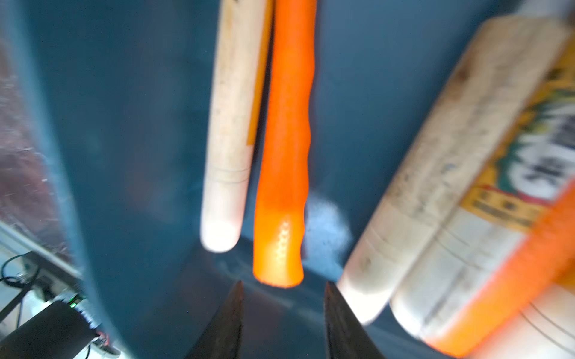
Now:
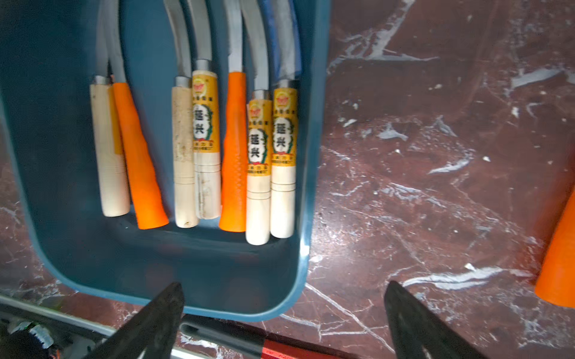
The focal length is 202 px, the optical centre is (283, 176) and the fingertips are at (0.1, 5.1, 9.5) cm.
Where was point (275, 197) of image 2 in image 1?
out of view
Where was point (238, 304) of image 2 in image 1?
out of view
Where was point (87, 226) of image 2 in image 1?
[165, 249]
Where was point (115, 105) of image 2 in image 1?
[270, 31]
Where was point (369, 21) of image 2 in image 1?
out of view
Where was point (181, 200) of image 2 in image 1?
[371, 282]
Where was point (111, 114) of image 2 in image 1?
[260, 52]
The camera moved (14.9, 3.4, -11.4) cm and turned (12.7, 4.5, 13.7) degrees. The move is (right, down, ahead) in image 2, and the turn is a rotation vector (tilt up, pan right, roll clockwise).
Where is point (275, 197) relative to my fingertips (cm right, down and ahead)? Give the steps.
In image 1: out of view, so can't triangulate
Estimated depth ≈ 18.8 cm
Right of the camera ≈ -0.7 cm
Down from the camera ≈ 1.8 cm
From the fingertips = (right, down, depth) - fingertips = (-0.7, 1.8, 18.8) - (0.1, 5.1, 9.5) = (-0.8, -3.3, 9.3) cm
If I closed now, would that point be between the fingertips? no
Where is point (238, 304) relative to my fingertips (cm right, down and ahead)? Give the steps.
In image 1: out of view, so can't triangulate
Estimated depth ≈ 16.9 cm
Right of the camera ≈ -3.7 cm
Down from the camera ≈ 10.0 cm
From the fingertips = (right, down, depth) - fingertips = (-3.7, 10.0, 16.9) - (0.1, 5.1, 9.5) = (-3.8, 4.9, 7.4) cm
If I closed now, would that point be between the fingertips? no
